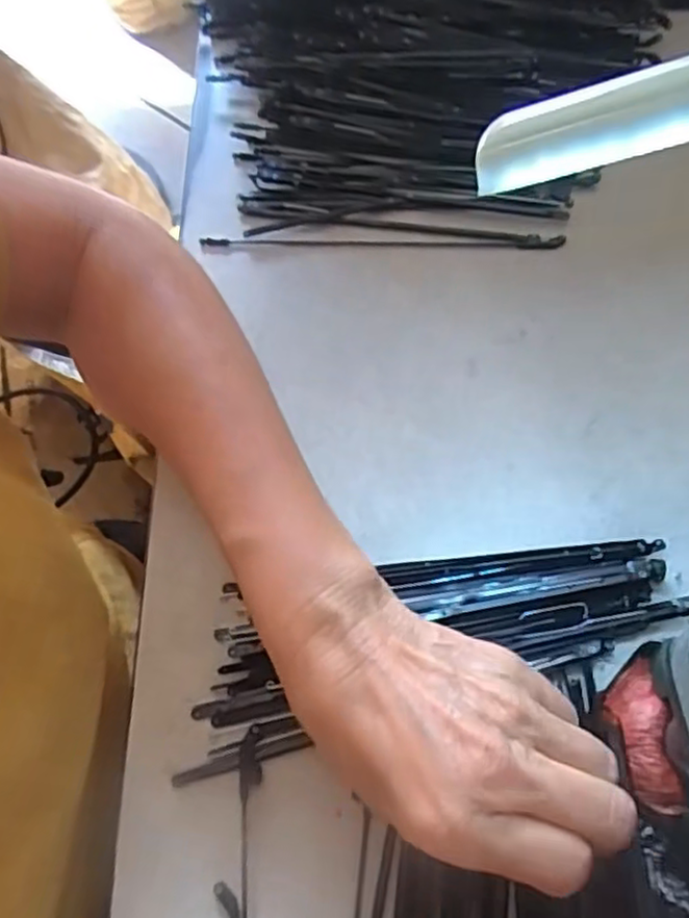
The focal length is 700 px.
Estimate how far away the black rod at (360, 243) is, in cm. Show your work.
Opposite edges: (199, 243), (564, 243)
Real span ≈ 21.1 cm
Apparent span = 564 − 199 = 365 px
Depth = focal length × real span ÷ apparent span = 700 × 21.1 ÷ 365 = 40.5 cm
